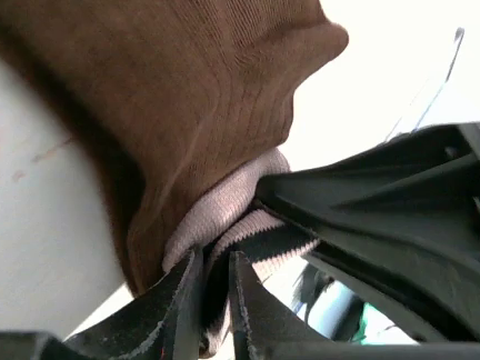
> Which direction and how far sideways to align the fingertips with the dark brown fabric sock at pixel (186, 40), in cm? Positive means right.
-0.6
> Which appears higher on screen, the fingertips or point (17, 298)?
the fingertips
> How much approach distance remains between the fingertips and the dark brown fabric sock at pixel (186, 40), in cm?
1.9
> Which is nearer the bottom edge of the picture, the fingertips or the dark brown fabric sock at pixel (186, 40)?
the fingertips
